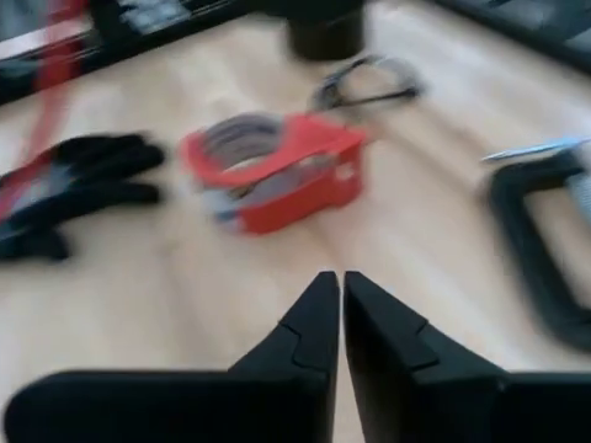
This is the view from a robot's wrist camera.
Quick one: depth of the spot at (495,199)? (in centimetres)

Looks like 29.0 centimetres.

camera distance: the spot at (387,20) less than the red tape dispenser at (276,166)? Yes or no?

No

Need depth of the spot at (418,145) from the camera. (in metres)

Estimated at 0.351 metres.

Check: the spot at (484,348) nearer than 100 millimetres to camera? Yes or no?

No

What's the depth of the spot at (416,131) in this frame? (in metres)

About 0.364 metres.

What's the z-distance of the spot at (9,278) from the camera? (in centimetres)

Estimated at 31.5 centimetres.

